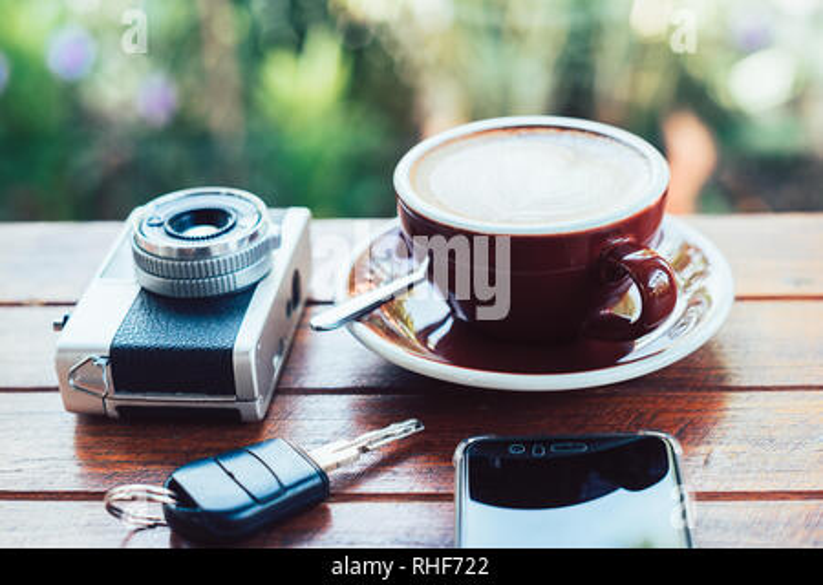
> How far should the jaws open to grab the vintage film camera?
That'd be about 11.6cm.
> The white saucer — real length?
Best guess, 14.3cm.
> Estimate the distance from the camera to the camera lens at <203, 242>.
Estimated at 55.9cm.
